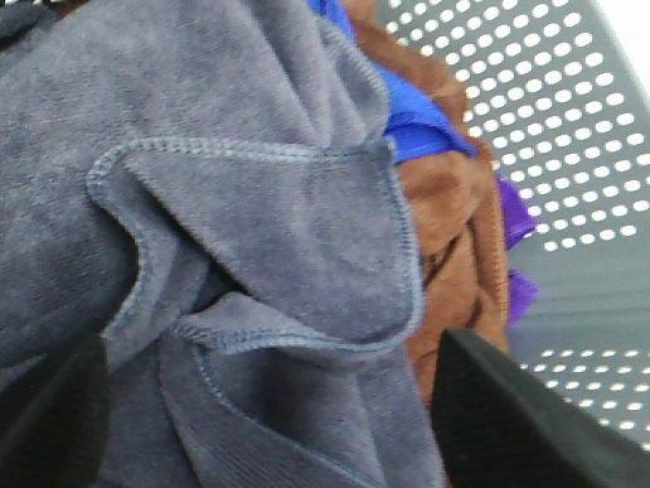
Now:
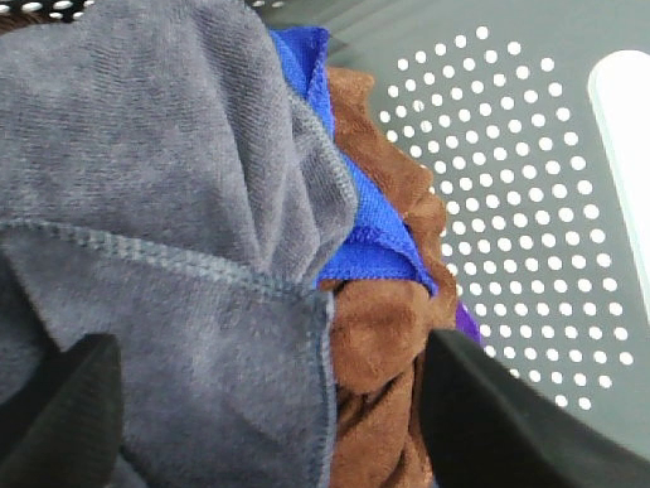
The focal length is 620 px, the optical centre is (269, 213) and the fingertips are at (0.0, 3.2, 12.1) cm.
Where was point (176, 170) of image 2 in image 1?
[236, 92]
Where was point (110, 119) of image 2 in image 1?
[172, 61]
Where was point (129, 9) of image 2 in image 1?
out of view
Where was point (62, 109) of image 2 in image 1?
[137, 58]
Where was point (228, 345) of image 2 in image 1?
[316, 208]
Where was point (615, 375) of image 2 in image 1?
[649, 197]
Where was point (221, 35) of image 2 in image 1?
out of view
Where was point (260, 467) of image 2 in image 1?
[365, 294]
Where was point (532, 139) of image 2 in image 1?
[526, 10]
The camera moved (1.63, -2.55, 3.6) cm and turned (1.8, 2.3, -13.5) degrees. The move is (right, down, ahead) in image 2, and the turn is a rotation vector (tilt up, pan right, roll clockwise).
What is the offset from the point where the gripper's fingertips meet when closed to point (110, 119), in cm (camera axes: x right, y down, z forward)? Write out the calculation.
Match in image 1: (172, 61)
Lens distortion: small
Without the rotation = (172, 61) rotated by (-1.8, -2.3, 13.5) degrees = (183, 59)
Shift in x = 183 - 110 = 73 px
Pixels from centre = 183 - 269 = -86 px
Depth = (focal length * move right - pixels from centre * move ahead) / shift = (620 * 1.63 - (-86) * 3.6) / 73 = (1010.6 - (-309.6)) / 73 = 1320.2 / 73 = 18.1 cm
Right of the camera = (x - centre x) * depth / focal length = (110 - 269) * 18.1 / 620 = -4.6 cm
Down from the camera = (y - centre y) * depth / focal length = (119 - 213) * 18.1 / 620 = -2.7 cm
From the fingertips = (right, down, depth) - fingertips = (-4.6, -2.7, 18.1) - (0.0, 3.2, 12.1) = (-4.6, -5.9, 6.0) cm
Between the fingers? no
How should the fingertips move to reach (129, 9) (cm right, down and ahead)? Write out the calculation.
Match in image 1: out of view, so can't triangulate
Depth by eye ~ 17.8 cm
Right of the camera = (x - centre x) * depth / focal length = (129 - 269) * 17.8 / 620 = -4.0 cm
Down from the camera = (y - centre y) * depth / focal length = (9 - 213) * 17.8 / 620 = -5.9 cm
From the fingertips = (right, down, depth) - fingertips = (-4.0, -5.9, 17.8) - (0.0, 3.2, 12.1) = (-4.0, -9.1, 5.7) cm
Between the fingers? no
